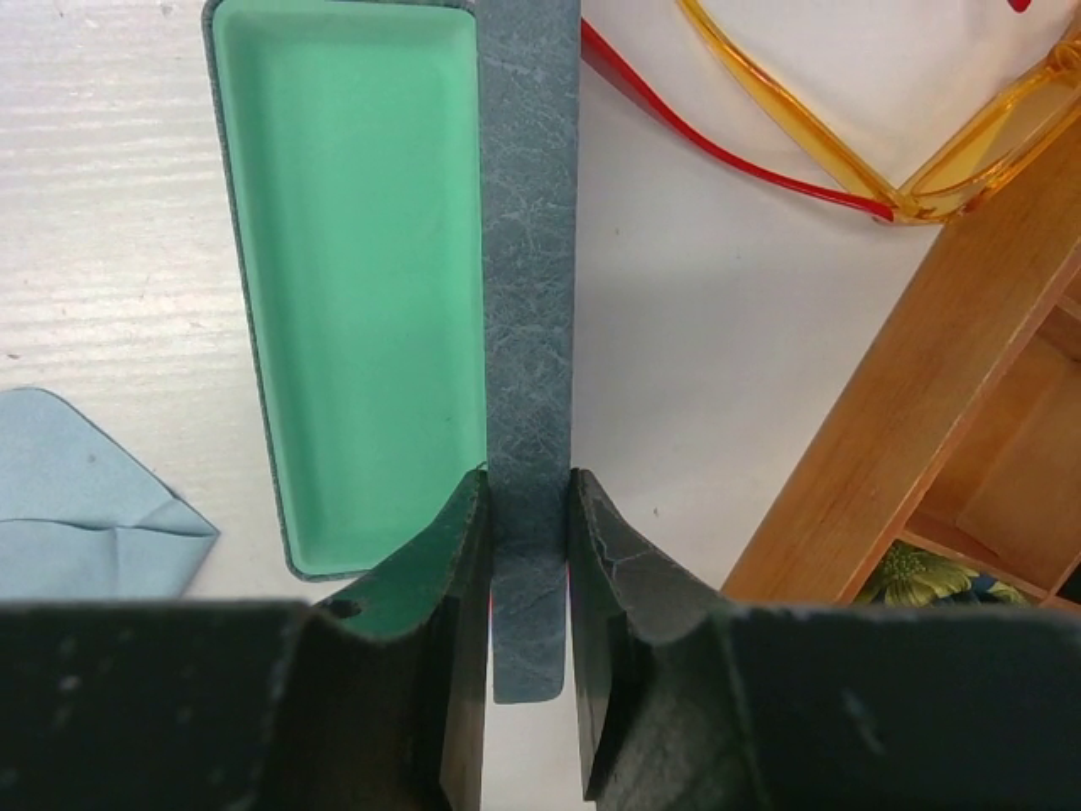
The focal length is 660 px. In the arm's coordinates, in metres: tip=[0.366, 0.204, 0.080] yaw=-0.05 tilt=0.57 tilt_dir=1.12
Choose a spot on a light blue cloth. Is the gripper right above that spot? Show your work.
Light blue cloth: pixel (92, 527)
Where the gripper would land: (532, 482)
Offset right in the picture: about -0.122 m
Offset up in the picture: about -0.038 m
Picture right, in the arm's axes = (cos(yaw), sin(yaw)) = (cos(-0.05), sin(-0.05)) = (0.999, -0.050)
Picture up, in the arm's axes = (-sin(yaw), cos(yaw)) = (0.050, 0.999)
Move = offset right * picture right + offset up * picture up = -0.122 * (0.999, -0.050) + (-0.038) * (0.050, 0.999) = (-0.124, -0.032) m
Goal = tip + move = (0.366, 0.204) + (-0.124, -0.032) = (0.242, 0.172) m
Length of the move = sqrt((-0.124)^2 + (-0.032)^2) = 0.128 m
Lined up (within 0.02 m)? 0.128 >= 0.02, so no
